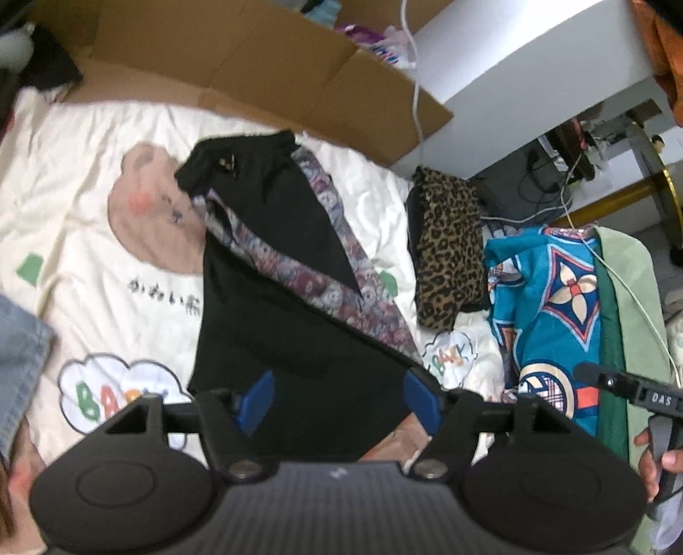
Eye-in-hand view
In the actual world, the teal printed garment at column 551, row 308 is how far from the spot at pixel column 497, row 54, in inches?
19.9 in.
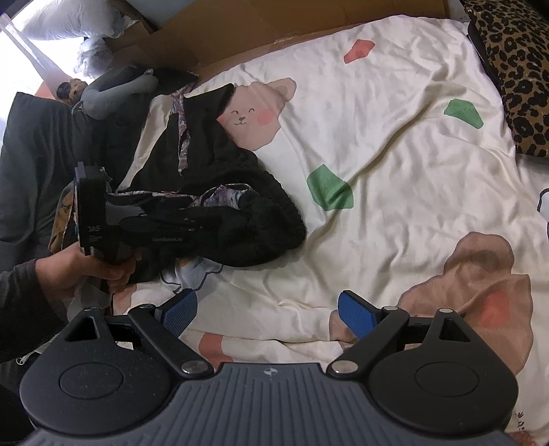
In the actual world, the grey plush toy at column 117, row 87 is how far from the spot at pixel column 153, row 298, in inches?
24.8 in.
